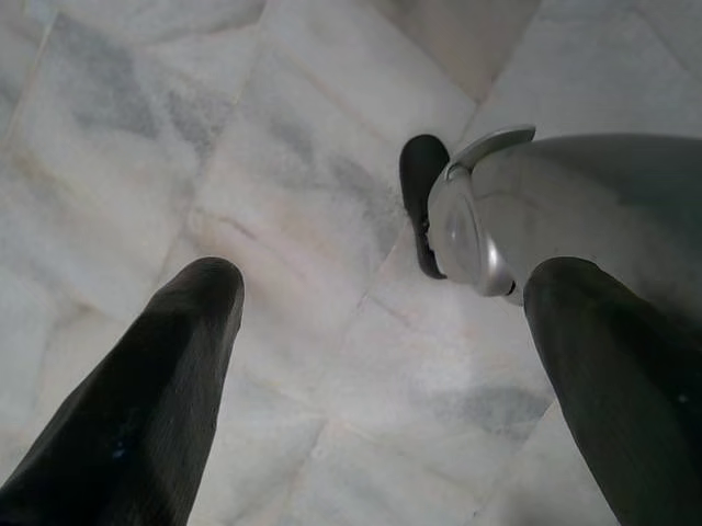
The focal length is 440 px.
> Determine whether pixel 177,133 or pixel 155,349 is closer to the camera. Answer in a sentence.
From the camera's viewpoint, the closer of pixel 177,133 and pixel 155,349 is pixel 155,349.
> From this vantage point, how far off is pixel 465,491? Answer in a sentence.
The scene depth at pixel 465,491 is 64.9 centimetres.
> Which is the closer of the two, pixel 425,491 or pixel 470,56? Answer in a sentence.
Of pixel 470,56 and pixel 425,491, the one nearer the lens is pixel 470,56.
